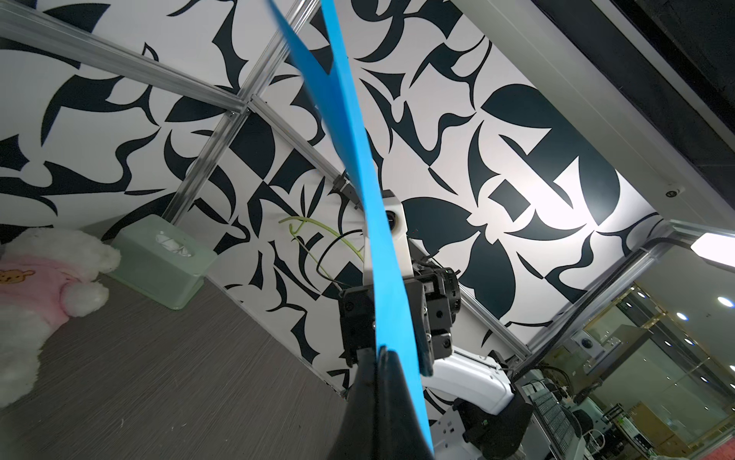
Query: Is the separation between point (222, 306) and the camera under 30 cm? Reply YES or NO.
Result: NO
Query: Estimate depth: point (224, 68).
Result: 59.4 cm
Query: What's the depth to point (307, 378)?
Result: 72.8 cm
Query: What's the z-distance of point (378, 142) from the camera?
Result: 69.9 cm
